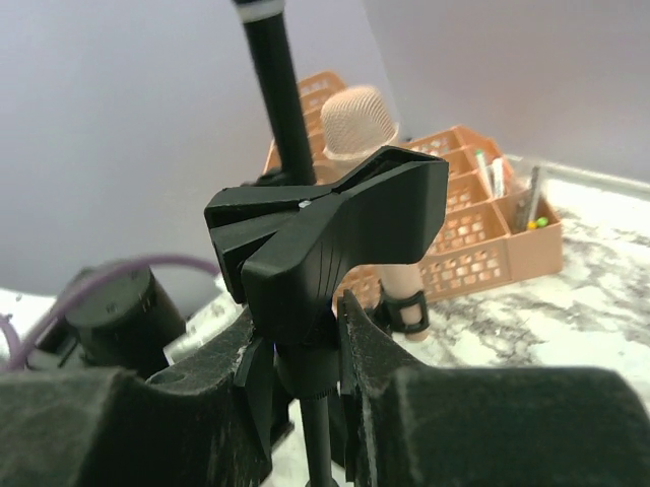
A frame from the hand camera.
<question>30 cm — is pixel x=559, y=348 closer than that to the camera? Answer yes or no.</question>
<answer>No</answer>
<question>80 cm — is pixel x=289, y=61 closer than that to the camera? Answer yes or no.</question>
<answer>Yes</answer>
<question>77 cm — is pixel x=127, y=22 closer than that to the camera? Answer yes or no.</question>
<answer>Yes</answer>
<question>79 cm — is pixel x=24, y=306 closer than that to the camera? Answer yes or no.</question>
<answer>Yes</answer>
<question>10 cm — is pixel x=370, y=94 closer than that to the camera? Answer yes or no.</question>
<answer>No</answer>
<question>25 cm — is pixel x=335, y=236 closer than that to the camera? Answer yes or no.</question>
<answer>Yes</answer>
